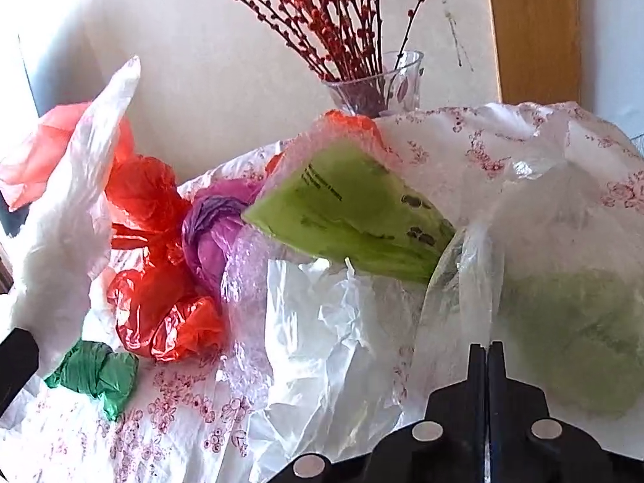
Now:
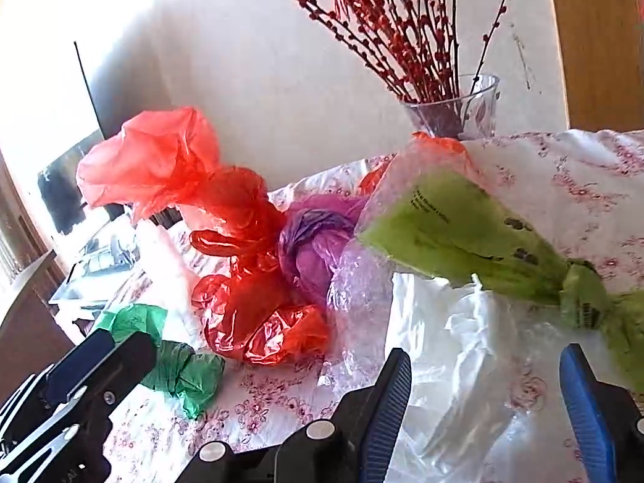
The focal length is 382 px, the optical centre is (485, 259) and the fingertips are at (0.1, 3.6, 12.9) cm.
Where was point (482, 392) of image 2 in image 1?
[357, 389]
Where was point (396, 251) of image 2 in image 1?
[283, 233]
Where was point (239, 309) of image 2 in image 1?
[142, 304]
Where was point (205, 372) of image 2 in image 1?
[120, 371]
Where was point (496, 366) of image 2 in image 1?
[372, 360]
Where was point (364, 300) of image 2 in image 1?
[255, 290]
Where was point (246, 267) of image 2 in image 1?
[152, 259]
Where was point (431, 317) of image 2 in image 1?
[305, 306]
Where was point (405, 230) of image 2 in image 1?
[293, 210]
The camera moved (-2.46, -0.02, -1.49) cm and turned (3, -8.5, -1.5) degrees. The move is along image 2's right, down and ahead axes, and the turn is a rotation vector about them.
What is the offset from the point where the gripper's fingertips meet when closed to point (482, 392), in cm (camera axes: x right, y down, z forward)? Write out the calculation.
Match in image 1: (357, 389)
Lens distortion: too large to triangulate
Depth ≈ 13.1 cm
Right of the camera ≈ -0.1 cm
Down from the camera ≈ 4.8 cm
Offset = (right, down, depth) - fingertips = (-0.1, 4.8, 13.1) - (0.1, 3.6, 12.9) = (-0.2, 1.2, 0.2) cm
Is that point where the fingertips would close? maybe
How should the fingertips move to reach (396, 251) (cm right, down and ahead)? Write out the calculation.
Match in image 1: (283, 233)
Lens distortion: too large to triangulate
Depth ≈ 18.7 cm
Right of the camera = (x - centre x) × depth / focal length = (396 - 485) × 18.7 / 382 = -4.4 cm
Down from the camera = (y - centre y) × depth / focal length = (251 - 259) × 18.7 / 382 = -0.4 cm
Offset = (right, down, depth) - fingertips = (-4.4, -0.4, 18.7) - (0.1, 3.6, 12.9) = (-4.5, -4.0, 5.8) cm
Is that point where the fingertips would close? no
